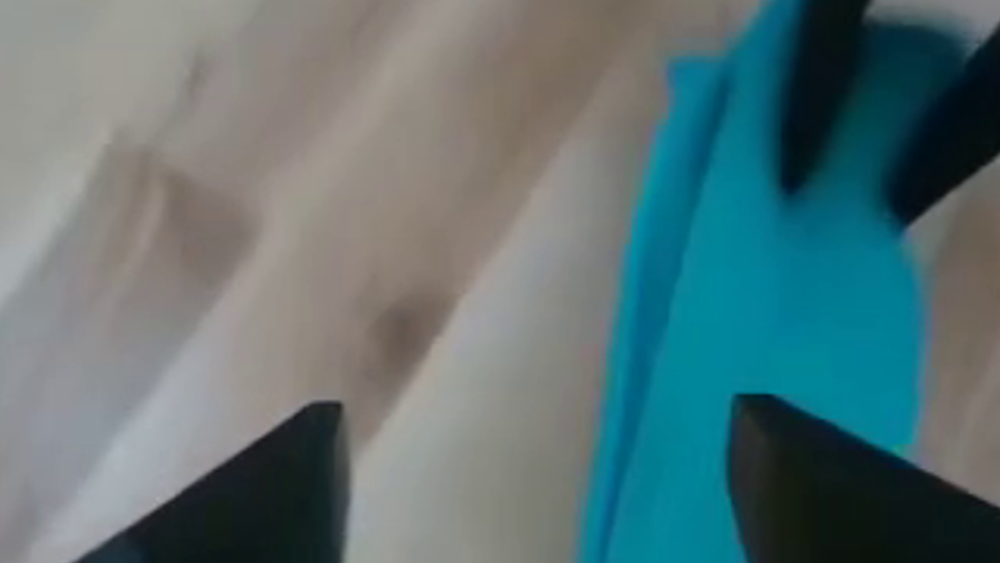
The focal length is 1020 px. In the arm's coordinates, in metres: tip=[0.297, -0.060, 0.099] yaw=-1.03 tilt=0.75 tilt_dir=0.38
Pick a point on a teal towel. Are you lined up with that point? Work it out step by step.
Teal towel: pixel (767, 292)
Spot straight below the gripper: (422, 554)
Gap right in the picture ≈ 0.064 m
Gap up in the picture ≈ 0.047 m
Picture right, in the arm's axes = (cos(yaw), sin(yaw)) = (cos(-1.03), sin(-1.03)) = (0.515, -0.857)
Picture up, in the arm's axes = (-sin(yaw), cos(yaw)) = (0.857, 0.515)
Move = gap right × picture right + gap up × picture up = 0.064 × (0.515, -0.857) + 0.047 × (0.857, 0.515) = (0.073, -0.031) m
New position = tip + move = (0.297, -0.060) + (0.073, -0.031) = (0.370, -0.091) m
Distance to move = √(0.073² + (-0.031)²) = 0.079 m
Lined up (within 0.02 m)? 0.079 ≥ 0.02, so no
